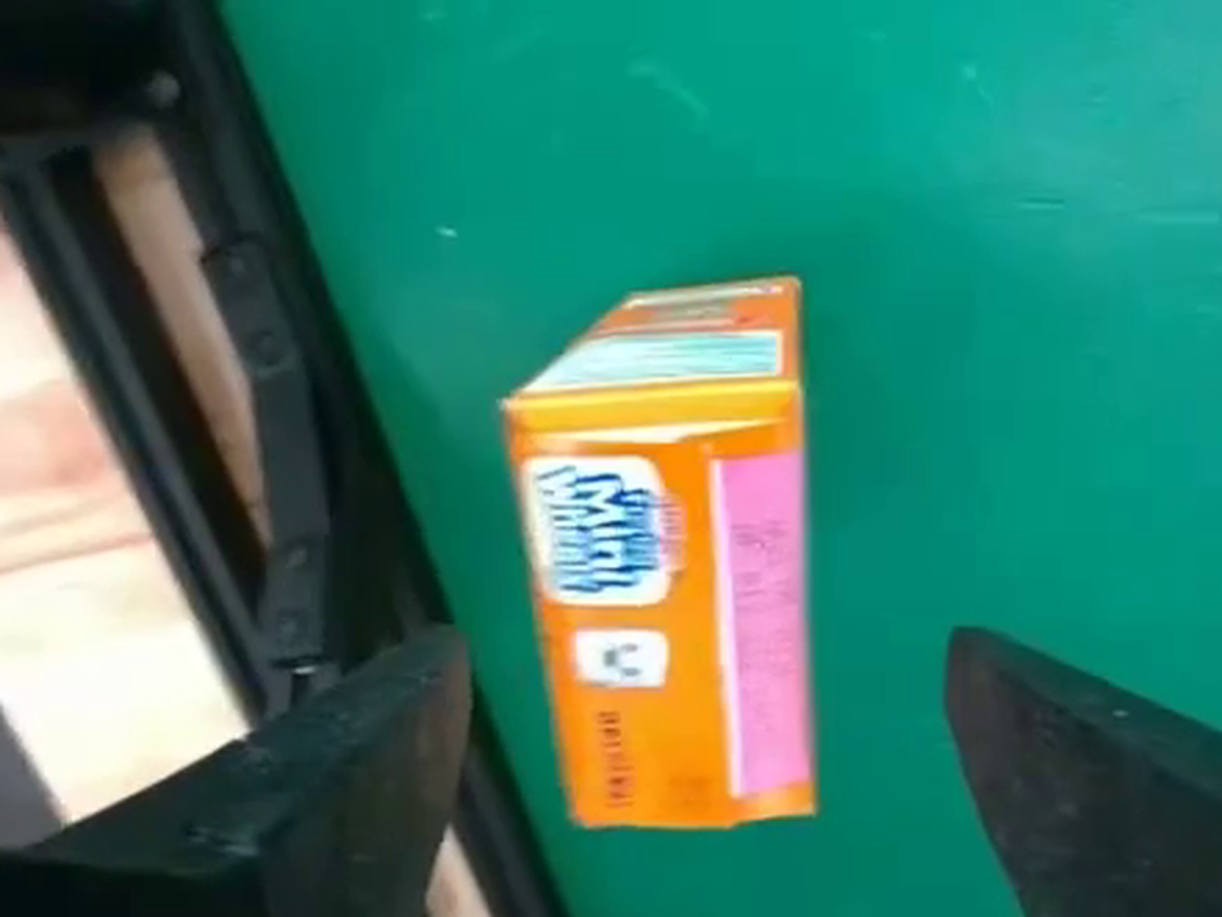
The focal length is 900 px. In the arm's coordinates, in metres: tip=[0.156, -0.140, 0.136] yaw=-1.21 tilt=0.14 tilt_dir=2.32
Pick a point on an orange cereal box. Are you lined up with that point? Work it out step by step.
Orange cereal box: at (663, 555)
Going straight down, the gripper lands at: (717, 600)
Gap right in the image ≈ -0.007 m
Gap up in the image ≈ 0.006 m
Image right, in the arm's axes = (cos(yaw), sin(yaw)) = (cos(-1.21), sin(-1.21)) = (0.353, -0.936)
Image up, in the arm's axes = (-sin(yaw), cos(yaw)) = (0.936, 0.353)
Move = gap right × image right + gap up × image up = -0.007 × (0.353, -0.936) + 0.006 × (0.936, 0.353) = (0.003, 0.009) m
New position = tip + move = (0.156, -0.140) + (0.003, 0.009) = (0.159, -0.131) m
Length of the move = √(0.003² + 0.009²) = 0.009 m
Lined up (within 0.02 m)? 0.009 < 0.02, so yes
